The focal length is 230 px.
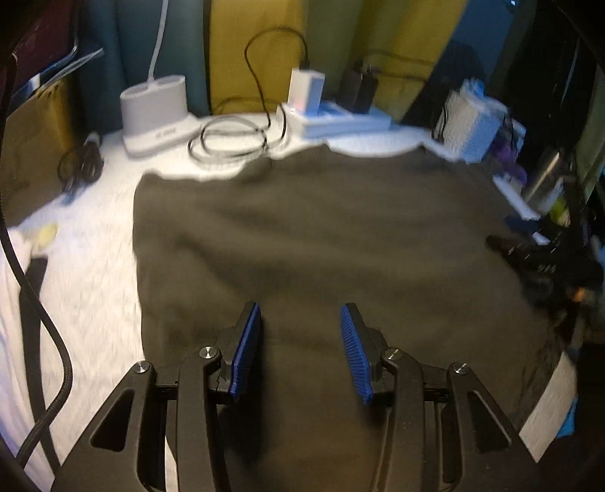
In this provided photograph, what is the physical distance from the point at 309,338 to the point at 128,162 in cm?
26.7

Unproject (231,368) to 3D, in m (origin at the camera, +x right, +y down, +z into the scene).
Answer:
(-0.024, 0.040, 0.070)

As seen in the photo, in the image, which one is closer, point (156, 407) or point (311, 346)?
point (156, 407)

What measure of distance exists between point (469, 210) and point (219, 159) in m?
0.305

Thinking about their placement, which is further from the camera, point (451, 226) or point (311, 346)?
point (451, 226)

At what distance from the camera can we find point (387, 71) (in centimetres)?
28.0

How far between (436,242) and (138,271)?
9.58 inches

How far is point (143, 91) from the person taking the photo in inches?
7.39

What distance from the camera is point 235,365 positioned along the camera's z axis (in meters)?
0.072

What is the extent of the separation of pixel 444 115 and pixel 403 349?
1.510ft

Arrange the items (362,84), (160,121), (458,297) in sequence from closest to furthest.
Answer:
(458,297)
(160,121)
(362,84)

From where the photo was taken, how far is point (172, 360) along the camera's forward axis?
97 mm

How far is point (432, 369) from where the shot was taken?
0.231 ft

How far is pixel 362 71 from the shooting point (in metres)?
0.253

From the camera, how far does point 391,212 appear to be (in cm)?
20.7

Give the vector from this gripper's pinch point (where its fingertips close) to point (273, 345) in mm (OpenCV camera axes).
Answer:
(-14, 14, -17)

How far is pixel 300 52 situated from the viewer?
0.224 metres

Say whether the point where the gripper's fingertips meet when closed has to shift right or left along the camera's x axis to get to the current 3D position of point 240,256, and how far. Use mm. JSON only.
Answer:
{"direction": "left", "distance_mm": 35}

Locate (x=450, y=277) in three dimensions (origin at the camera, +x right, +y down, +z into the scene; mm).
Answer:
(129, 24, 172)

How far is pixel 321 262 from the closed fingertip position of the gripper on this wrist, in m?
0.036

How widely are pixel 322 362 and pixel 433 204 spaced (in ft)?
0.696

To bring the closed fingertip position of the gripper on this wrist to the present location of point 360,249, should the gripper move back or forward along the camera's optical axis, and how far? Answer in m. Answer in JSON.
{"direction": "forward", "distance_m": 0.043}

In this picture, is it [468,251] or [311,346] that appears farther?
[468,251]

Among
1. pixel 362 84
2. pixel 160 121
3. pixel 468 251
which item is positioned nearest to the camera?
pixel 468 251

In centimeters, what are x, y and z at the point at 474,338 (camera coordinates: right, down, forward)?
(14.0, 7.1, 14.0)

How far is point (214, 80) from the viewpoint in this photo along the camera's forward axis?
0.249m

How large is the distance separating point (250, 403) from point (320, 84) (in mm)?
329
